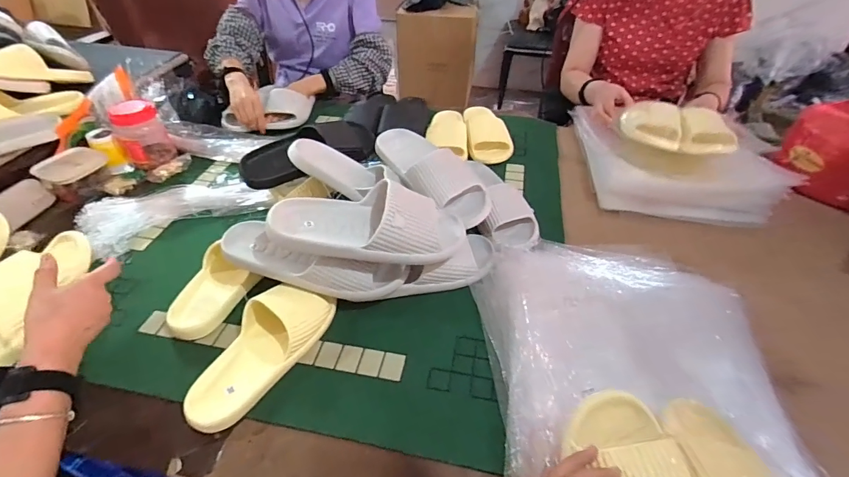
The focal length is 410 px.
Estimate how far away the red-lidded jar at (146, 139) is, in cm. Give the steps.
Edges: (123, 101), (157, 167)
Real size across the line of sight ≈ 16.0 cm
Size in pixels = √((157 - 123)² + (167 - 101)²) = 74 px
Depth = focal length · real size / size in pixels = 410 · 16.0 / 74 = 88.6 cm
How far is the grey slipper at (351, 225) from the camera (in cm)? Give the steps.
Edges: (266, 217), (465, 230)
Real size across the line of sight ≈ 28.6 cm
Size in pixels = √((465 - 266)² + (230 - 217)²) = 199 px
Depth = focal length · real size / size in pixels = 410 · 28.6 / 199 = 58.9 cm
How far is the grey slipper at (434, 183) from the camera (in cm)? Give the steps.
Edges: (380, 134), (489, 213)
Real size across the line of sight ≈ 24.3 cm
Size in pixels = √((489 - 380)² + (213 - 134)²) = 135 px
Depth = focal length · real size / size in pixels = 410 · 24.3 / 135 = 73.8 cm
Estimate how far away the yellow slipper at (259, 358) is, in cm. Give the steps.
Edges: (318, 294), (188, 424)
Real size across the line of sight ≈ 24.5 cm
Size in pixels = √((318 - 188)² + (424 - 294)²) = 184 px
Depth = focal length · real size / size in pixels = 410 · 24.5 / 184 = 54.6 cm
